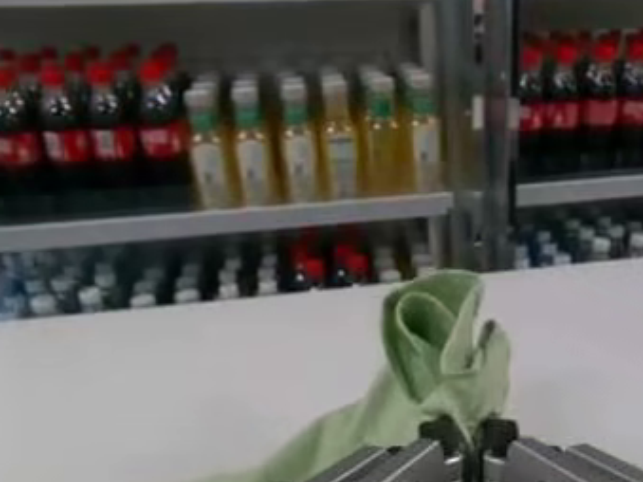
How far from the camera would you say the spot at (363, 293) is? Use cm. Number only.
55.5

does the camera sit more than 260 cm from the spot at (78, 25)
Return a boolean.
False

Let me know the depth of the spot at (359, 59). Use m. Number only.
1.319

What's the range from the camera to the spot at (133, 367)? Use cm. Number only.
47.7

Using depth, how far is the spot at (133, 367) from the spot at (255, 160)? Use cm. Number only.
62.9

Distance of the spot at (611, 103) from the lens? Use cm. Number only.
106.3

